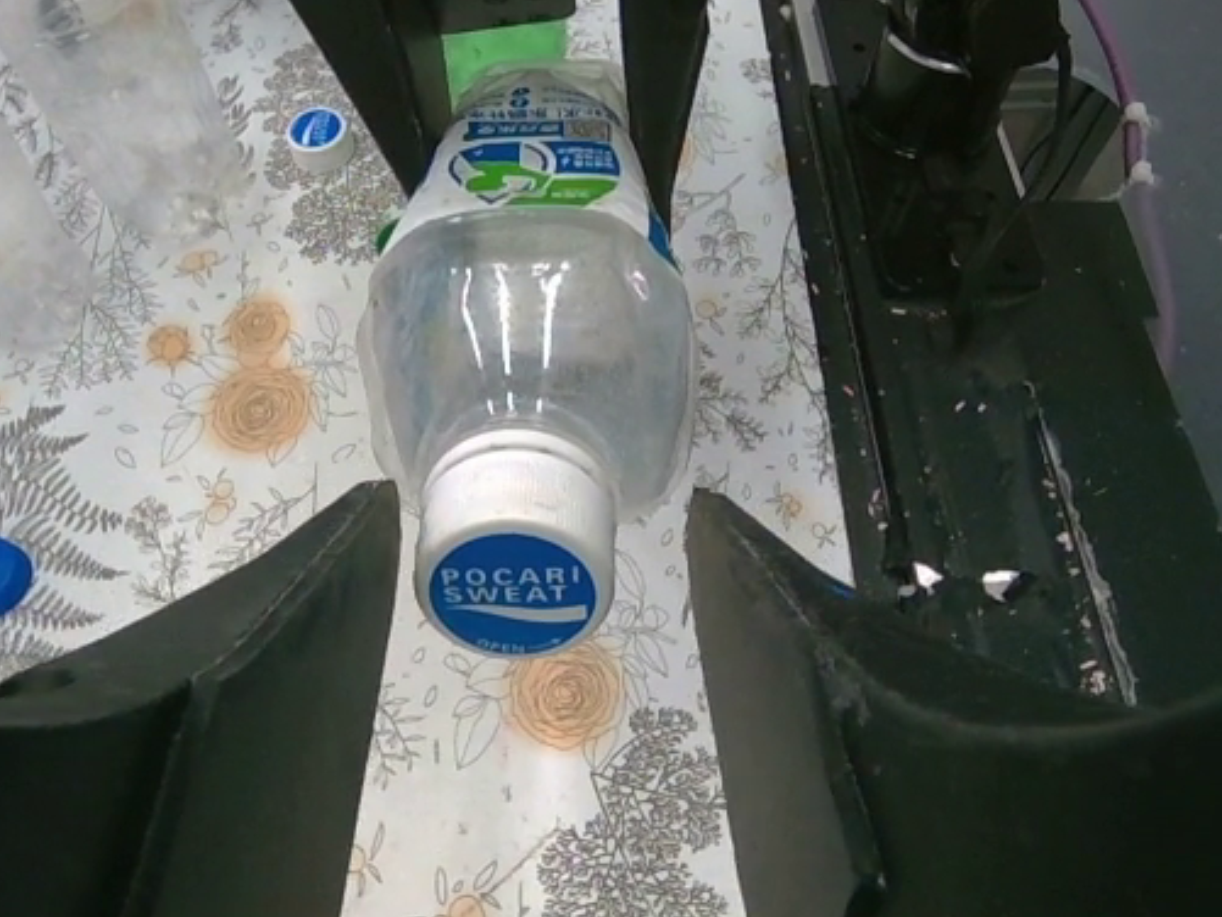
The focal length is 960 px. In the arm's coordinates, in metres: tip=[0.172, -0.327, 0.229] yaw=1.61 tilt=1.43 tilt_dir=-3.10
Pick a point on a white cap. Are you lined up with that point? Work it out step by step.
White cap: pixel (513, 557)
Going straight down, the gripper lands at: (542, 509)
Error right in the picture ≈ -0.003 m
Error up in the picture ≈ -0.012 m
Picture right, in the arm's axes = (cos(yaw), sin(yaw)) = (cos(1.61), sin(1.61)) = (-0.039, 0.999)
Picture up, in the arm's axes = (-sin(yaw), cos(yaw)) = (-0.999, -0.039)
Move = error right × picture right + error up × picture up = -0.003 × (-0.039, 0.999) + (-0.012) × (-0.999, -0.039) = (0.012, -0.003) m
Goal = tip + move = (0.172, -0.327) + (0.012, -0.003) = (0.184, -0.330) m
Distance to move = √(0.012² + (-0.003)²) = 0.012 m
Lined up (within 0.02 m)? 0.012 < 0.02, so yes
